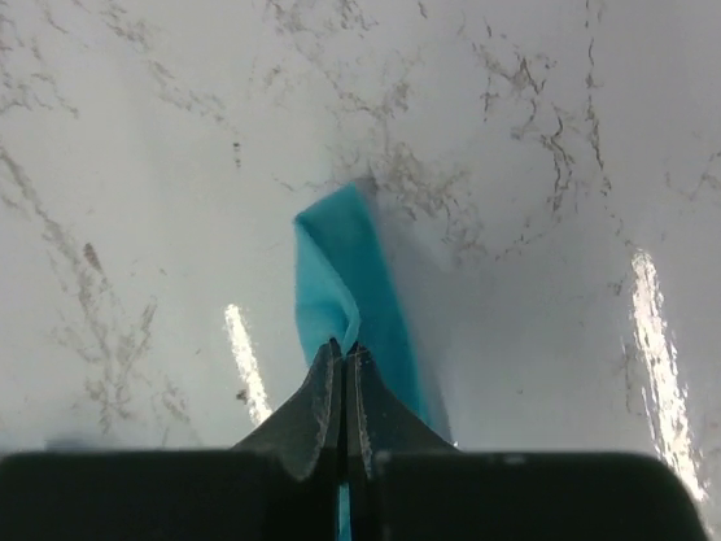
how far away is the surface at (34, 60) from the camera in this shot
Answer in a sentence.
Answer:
The surface at (34, 60) appears at a camera distance of 8.7 in.
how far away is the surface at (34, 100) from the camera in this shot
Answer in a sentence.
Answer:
The surface at (34, 100) appears at a camera distance of 8.8 in.
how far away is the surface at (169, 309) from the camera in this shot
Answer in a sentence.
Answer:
The surface at (169, 309) appears at a camera distance of 8.4 in.
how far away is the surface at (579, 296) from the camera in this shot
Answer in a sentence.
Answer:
The surface at (579, 296) appears at a camera distance of 5.8 in.
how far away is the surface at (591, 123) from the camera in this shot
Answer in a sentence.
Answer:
The surface at (591, 123) appears at a camera distance of 5.5 in.
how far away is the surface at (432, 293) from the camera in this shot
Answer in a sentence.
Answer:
The surface at (432, 293) appears at a camera distance of 6.5 in.
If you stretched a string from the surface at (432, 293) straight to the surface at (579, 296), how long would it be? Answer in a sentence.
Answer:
The surface at (579, 296) lies at a distance from the surface at (432, 293) of about 1.7 in.
